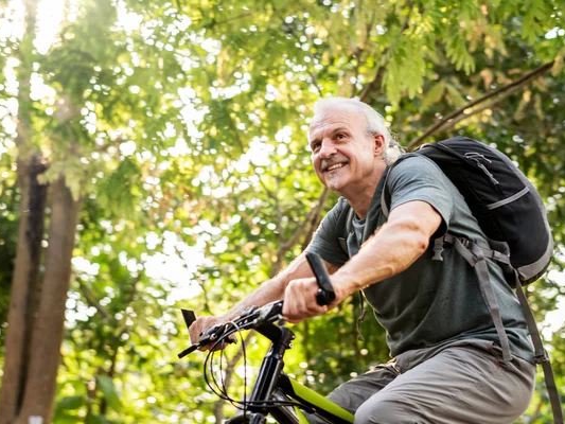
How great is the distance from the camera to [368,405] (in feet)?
8.74

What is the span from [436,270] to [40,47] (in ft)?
17.9

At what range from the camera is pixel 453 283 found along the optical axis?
114 inches

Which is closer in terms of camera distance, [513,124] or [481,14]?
[481,14]

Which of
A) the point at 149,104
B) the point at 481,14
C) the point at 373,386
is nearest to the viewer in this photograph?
the point at 373,386

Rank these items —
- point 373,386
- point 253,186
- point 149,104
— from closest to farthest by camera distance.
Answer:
point 373,386 → point 149,104 → point 253,186

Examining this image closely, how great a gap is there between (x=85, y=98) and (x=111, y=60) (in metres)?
0.41

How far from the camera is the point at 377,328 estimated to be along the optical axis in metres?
9.42

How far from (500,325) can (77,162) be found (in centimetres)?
547

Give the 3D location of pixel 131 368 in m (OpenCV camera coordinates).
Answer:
(-1.96, 2.03, 11.66)

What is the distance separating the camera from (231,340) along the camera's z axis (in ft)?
9.96

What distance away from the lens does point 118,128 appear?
8.02 meters

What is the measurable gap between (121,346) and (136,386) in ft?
5.56

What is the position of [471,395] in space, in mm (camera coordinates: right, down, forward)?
(583, 568, 2779)

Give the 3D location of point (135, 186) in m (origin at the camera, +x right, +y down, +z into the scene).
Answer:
(-1.24, -0.22, 7.53)

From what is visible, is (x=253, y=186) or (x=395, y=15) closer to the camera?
(x=395, y=15)

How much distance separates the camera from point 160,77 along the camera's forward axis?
7.01 m

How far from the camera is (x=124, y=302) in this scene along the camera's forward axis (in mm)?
10685

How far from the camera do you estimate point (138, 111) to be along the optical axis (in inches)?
289

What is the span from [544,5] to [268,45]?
2.25 meters

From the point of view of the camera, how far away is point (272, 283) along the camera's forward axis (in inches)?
137

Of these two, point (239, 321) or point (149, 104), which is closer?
point (239, 321)

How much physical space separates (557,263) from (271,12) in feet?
14.6
